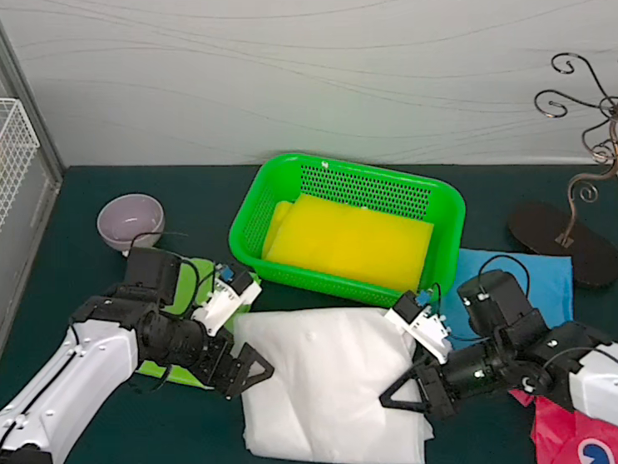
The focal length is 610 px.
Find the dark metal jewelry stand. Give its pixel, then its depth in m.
(575, 244), 1.097 m
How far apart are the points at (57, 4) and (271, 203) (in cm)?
48.5
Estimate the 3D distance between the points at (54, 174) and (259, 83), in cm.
47.3
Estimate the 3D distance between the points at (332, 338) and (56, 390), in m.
0.356
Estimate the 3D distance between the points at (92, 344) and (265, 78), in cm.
67.6
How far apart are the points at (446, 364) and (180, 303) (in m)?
0.330
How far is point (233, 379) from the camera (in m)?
0.751
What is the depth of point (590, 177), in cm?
97.6
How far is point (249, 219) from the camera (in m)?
1.062
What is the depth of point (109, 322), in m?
0.610
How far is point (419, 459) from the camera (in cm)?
73.2
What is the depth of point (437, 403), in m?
0.696
